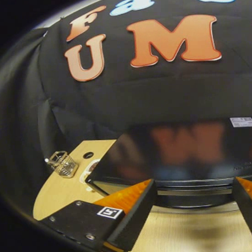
farther from lens, pixel (101,191) or pixel (180,63) = pixel (180,63)
pixel (105,185) depth from viewpoint = 21 cm
the counter at (190,240) distance to camera = 21 cm
measured depth of pixel (80,183) = 55 cm
pixel (204,156) distance from viewpoint = 19 cm
pixel (189,173) vs pixel (160,21) nearer camera = pixel (189,173)
line length pixel (101,191) to the counter at (190,240) = 22 cm
range pixel (180,63) to pixel (160,21) = 22 cm
